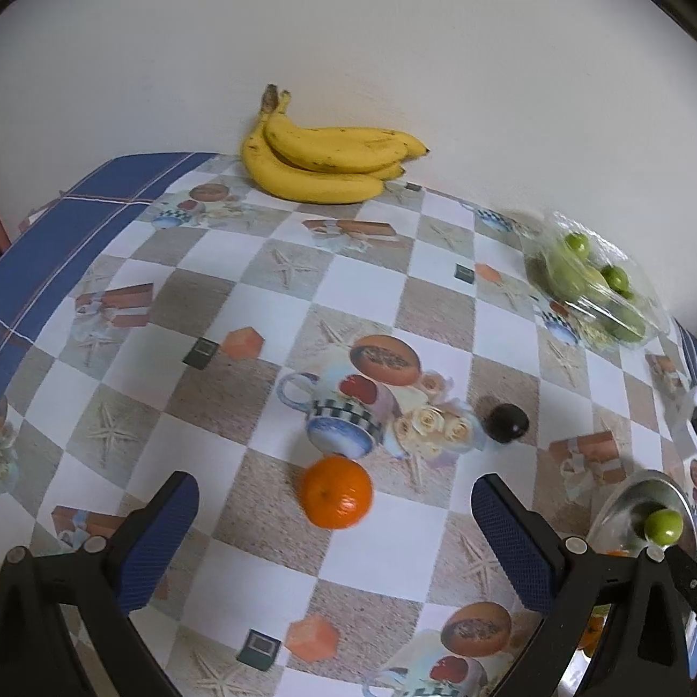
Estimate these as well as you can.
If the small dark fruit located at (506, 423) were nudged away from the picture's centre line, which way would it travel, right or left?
right
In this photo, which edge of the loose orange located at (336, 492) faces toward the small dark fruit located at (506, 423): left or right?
right
